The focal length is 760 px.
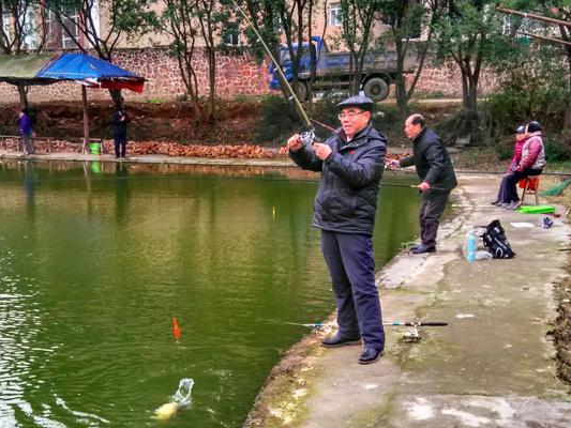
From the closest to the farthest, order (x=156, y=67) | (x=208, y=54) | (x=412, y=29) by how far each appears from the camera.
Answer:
(x=412, y=29) → (x=208, y=54) → (x=156, y=67)

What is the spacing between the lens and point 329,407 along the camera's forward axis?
416 cm

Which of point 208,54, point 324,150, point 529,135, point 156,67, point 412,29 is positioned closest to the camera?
point 324,150

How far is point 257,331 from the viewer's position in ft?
19.3

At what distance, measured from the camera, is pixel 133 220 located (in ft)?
35.4

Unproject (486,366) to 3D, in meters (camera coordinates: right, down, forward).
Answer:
(1.24, 0.94, 4.73)

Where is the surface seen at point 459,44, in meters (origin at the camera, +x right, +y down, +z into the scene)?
(4.08, -4.00, 18.04)

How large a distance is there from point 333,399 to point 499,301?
2440 millimetres

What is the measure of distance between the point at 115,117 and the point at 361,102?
16957mm

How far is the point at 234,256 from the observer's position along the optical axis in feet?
27.8

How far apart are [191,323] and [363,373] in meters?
1.88

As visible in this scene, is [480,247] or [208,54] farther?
[208,54]

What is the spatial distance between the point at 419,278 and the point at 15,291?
3.76m

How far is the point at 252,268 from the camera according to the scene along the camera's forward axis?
7899 mm

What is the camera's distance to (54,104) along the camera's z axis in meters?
27.6

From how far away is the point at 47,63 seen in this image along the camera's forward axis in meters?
21.3

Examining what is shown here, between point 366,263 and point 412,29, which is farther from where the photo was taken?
point 412,29

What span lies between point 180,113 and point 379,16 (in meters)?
7.97

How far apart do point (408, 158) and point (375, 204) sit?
4.27 metres

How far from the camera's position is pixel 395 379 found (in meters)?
4.53

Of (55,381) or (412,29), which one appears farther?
(412,29)

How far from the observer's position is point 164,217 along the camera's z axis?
11.1 m

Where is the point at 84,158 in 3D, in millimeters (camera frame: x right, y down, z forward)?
(-5535, -1516, 20563)
